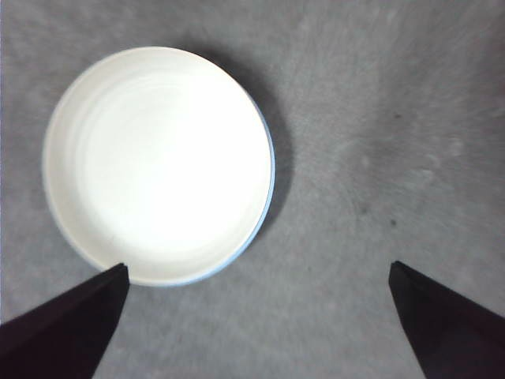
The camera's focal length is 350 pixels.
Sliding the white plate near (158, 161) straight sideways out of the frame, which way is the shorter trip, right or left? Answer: Left
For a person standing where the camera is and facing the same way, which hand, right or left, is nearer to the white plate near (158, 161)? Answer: Left
